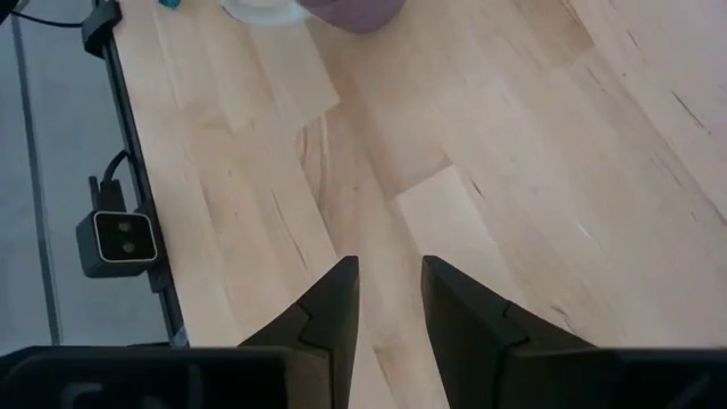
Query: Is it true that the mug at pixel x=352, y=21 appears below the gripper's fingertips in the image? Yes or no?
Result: no
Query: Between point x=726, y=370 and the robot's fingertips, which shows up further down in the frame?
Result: point x=726, y=370
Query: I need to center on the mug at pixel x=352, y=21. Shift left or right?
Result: left
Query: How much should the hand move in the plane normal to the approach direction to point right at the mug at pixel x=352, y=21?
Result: 0.016 m left, 0.084 m up
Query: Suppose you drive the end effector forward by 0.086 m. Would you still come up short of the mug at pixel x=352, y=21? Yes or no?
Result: yes
